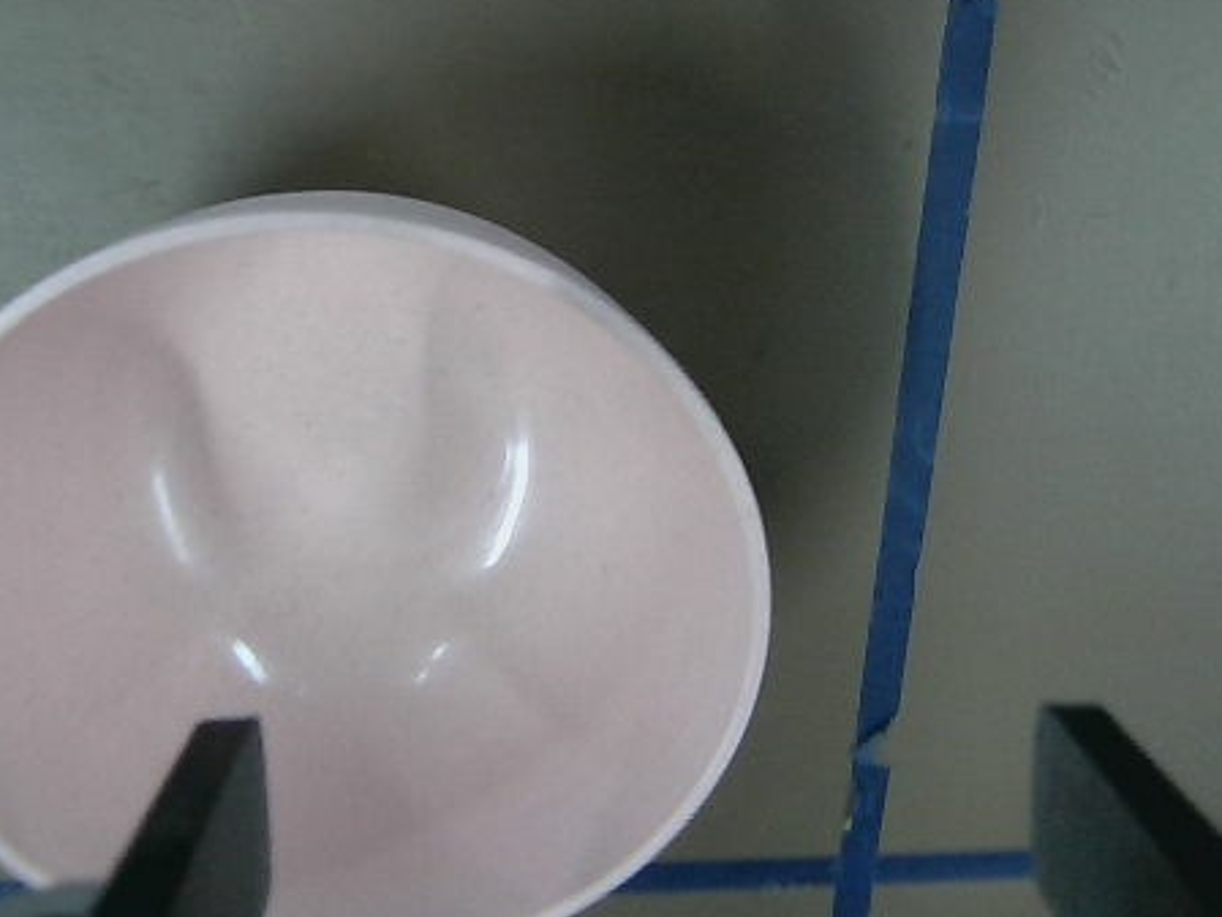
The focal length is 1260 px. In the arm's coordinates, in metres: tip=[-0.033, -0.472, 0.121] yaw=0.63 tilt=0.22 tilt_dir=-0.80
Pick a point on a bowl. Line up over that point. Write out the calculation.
Bowl: at (327, 463)
Going straight down, the gripper lands at: (592, 431)
Gap right in the image ≈ -0.056 m
Gap up in the image ≈ -0.014 m
Image right, in the arm's axes = (cos(yaw), sin(yaw)) = (cos(0.63), sin(0.63)) = (0.808, 0.589)
Image up, in the arm's axes = (-sin(yaw), cos(yaw)) = (-0.589, 0.808)
Move = gap right × image right + gap up × image up = -0.056 × (0.808, 0.589) + (-0.014) × (-0.589, 0.808) = (-0.037, -0.044) m
Target = tip + move = (-0.033, -0.472) + (-0.037, -0.044) = (-0.070, -0.516) m
Length of the move = √((-0.037)² + (-0.044)²) = 0.057 m
Lined up to begin with (within 0.02 m)? 0.057 ≥ 0.02, so no
